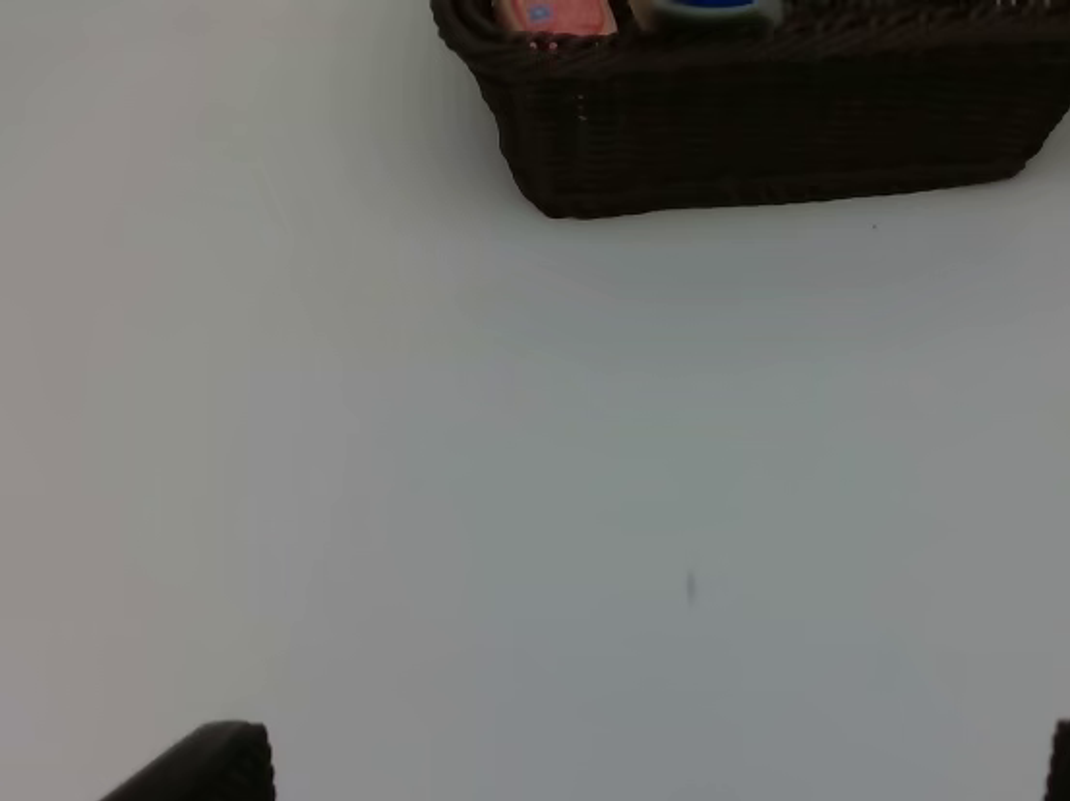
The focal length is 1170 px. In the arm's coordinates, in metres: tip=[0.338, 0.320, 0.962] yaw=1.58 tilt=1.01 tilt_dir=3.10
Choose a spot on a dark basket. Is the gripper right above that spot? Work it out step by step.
Dark basket: at (774, 115)
Spot straight below the gripper: below the image
Gap right in the image ≈ 0.074 m
Gap up in the image ≈ 0.343 m
Image right, in the arm's axes = (cos(yaw), sin(yaw)) = (cos(1.58), sin(1.58)) = (-0.009, 1.000)
Image up, in the arm's axes = (-sin(yaw), cos(yaw)) = (-1.000, -0.009)
Move = gap right × image right + gap up × image up = 0.074 × (-0.009, 1.000) + 0.343 × (-1.000, -0.009) = (-0.344, 0.071) m
New position = tip + move = (0.338, 0.320) + (-0.344, 0.071) = (-0.006, 0.391) m
Length of the move = √((-0.344)² + 0.071²) = 0.351 m
Lined up (within 0.02 m)? 0.351 ≥ 0.02, so no
